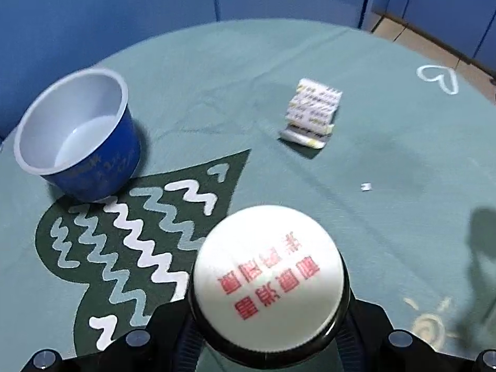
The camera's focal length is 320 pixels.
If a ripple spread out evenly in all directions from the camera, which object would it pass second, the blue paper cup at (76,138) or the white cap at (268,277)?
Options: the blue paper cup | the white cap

the blue paper cup

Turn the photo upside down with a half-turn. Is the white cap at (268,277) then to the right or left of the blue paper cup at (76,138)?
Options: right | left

left

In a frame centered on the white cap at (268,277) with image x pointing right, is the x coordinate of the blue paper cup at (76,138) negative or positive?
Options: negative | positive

negative

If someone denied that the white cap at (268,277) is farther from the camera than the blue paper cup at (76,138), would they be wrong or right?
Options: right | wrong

right

